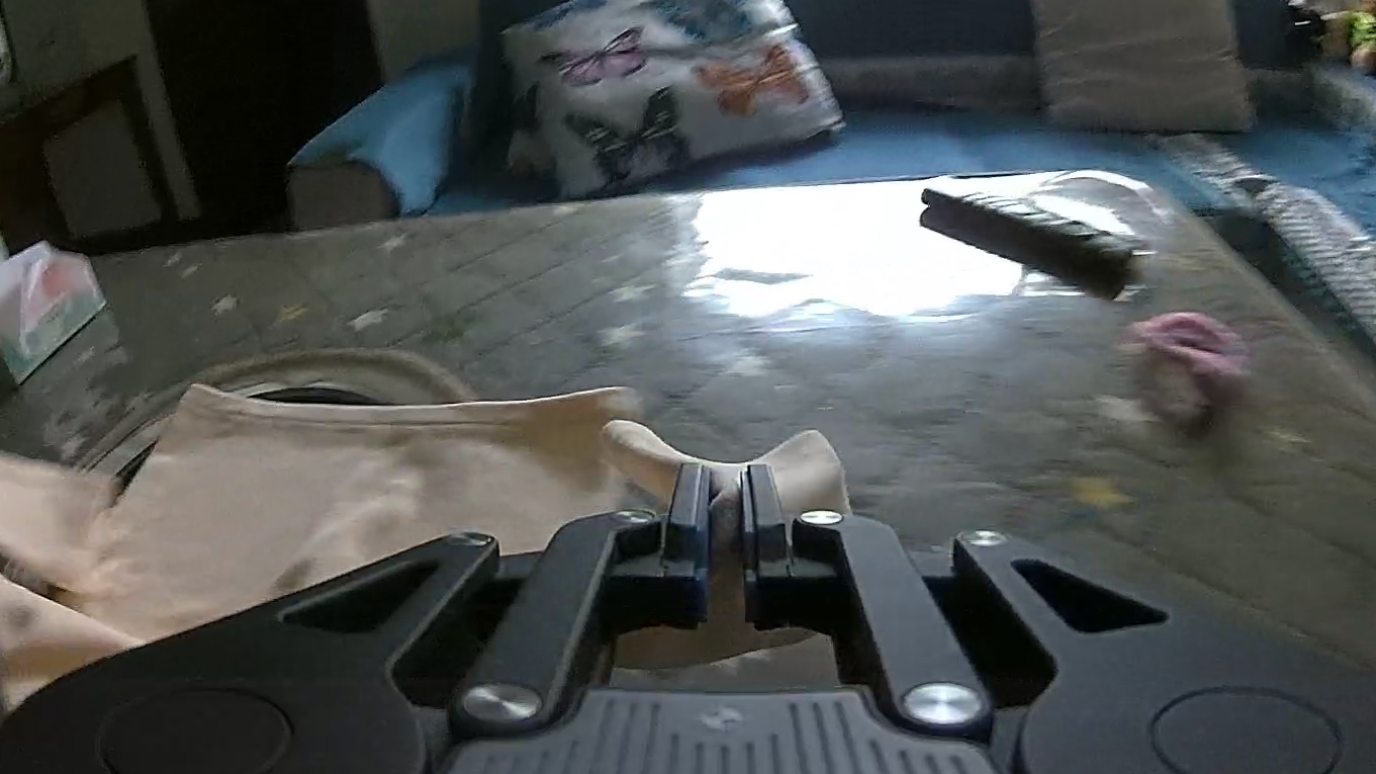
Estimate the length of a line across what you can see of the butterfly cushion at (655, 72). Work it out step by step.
Actual span ≈ 64.0 cm
Opposite edges: (515, 111), (798, 33)
Span in the image = sqrt((798 - 515)^2 + (111 - 33)^2) = 294 px
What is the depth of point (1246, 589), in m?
0.230
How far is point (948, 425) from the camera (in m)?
0.335
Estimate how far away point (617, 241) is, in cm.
51.8
